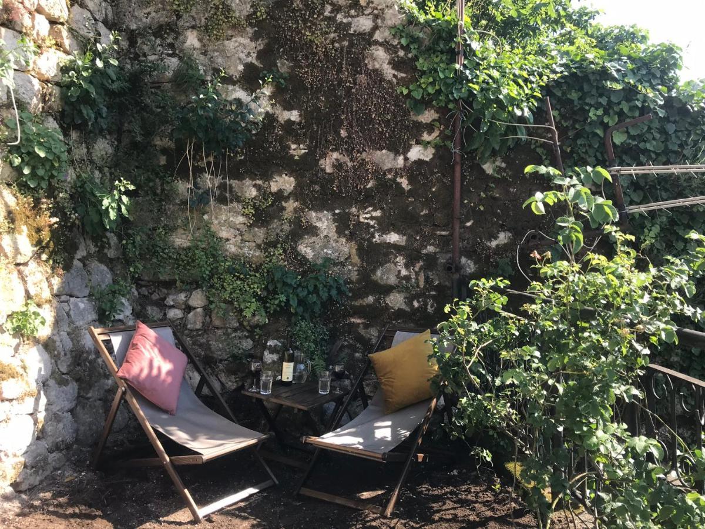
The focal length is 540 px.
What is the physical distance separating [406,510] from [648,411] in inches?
51.3

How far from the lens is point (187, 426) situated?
2.97m

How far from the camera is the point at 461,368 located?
2750 millimetres

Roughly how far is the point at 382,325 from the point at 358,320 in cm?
18

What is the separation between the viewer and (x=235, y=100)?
12.2 ft

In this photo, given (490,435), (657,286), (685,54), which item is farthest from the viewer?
(685,54)

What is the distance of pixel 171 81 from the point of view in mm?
3822

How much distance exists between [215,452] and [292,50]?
2.73m

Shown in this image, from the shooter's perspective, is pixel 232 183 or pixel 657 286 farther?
pixel 232 183

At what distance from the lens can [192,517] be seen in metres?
2.68

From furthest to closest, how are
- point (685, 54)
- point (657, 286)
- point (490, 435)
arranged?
point (685, 54) > point (490, 435) > point (657, 286)

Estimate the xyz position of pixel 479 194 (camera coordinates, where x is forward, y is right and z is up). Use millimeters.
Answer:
(3869, 904, 495)

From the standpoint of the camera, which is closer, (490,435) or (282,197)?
(490,435)

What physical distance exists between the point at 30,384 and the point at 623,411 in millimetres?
2888

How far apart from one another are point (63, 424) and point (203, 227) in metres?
1.52

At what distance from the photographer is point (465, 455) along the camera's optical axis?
11.1 feet

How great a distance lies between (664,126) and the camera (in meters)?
3.77

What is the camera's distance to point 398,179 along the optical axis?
153 inches

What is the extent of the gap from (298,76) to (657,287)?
2686 millimetres

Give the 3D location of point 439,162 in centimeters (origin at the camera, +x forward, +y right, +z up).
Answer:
(388, 62, 73)

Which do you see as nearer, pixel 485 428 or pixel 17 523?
pixel 17 523

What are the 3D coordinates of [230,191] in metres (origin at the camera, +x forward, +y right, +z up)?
(3.87, -0.87, 0.52)

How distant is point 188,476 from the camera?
3.11 m
